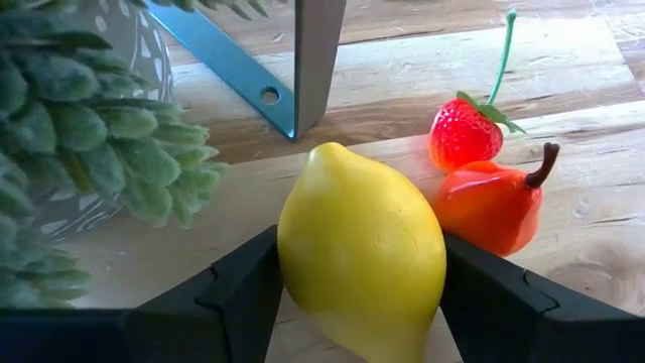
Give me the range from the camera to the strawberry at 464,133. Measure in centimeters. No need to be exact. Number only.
11

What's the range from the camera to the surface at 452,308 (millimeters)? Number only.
84

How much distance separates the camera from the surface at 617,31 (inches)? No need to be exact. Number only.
6

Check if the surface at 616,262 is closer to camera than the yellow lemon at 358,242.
No.

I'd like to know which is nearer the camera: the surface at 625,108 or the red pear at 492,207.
red pear at 492,207

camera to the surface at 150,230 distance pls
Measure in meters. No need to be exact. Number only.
0.11

